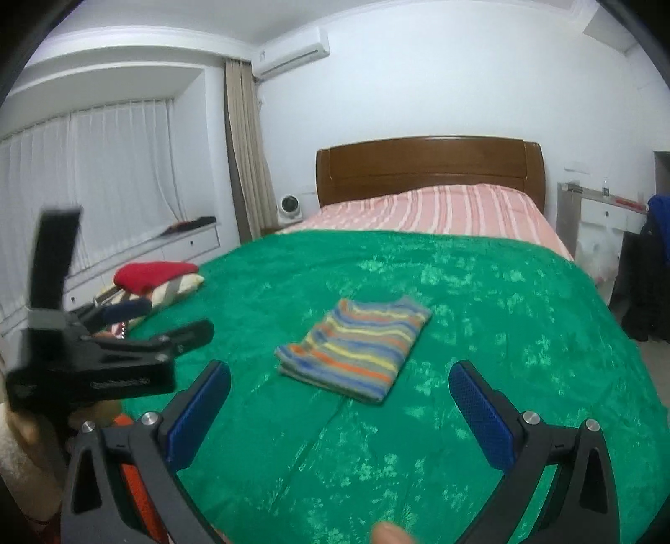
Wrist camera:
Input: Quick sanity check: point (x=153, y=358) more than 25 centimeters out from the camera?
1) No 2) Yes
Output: 1
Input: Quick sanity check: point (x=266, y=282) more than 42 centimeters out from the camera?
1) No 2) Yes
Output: 2
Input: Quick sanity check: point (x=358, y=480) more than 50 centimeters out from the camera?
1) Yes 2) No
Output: 2
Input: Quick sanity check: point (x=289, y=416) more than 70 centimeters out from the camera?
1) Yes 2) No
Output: 2
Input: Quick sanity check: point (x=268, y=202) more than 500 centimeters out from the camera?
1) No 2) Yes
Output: 1
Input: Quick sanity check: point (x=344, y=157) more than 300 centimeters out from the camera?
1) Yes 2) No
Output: 2
